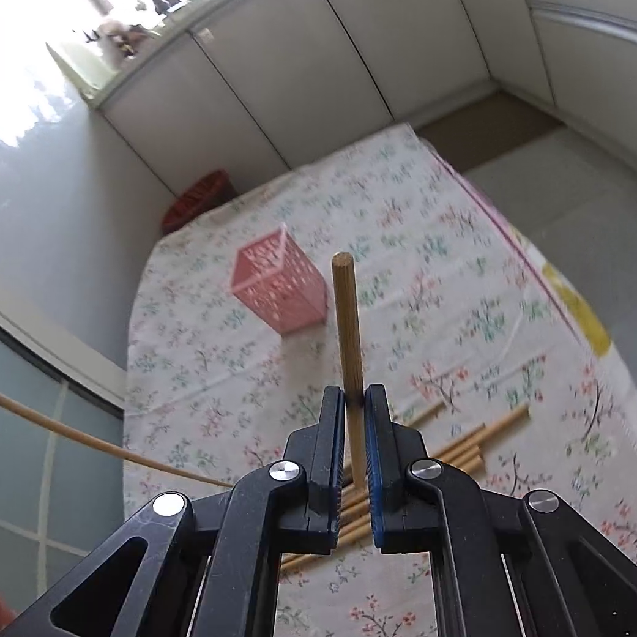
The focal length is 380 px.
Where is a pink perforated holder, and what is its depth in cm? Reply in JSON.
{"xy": [273, 277], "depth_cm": 38.7}
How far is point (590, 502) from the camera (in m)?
0.203
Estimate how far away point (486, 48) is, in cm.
101.3
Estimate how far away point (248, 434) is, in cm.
39.5
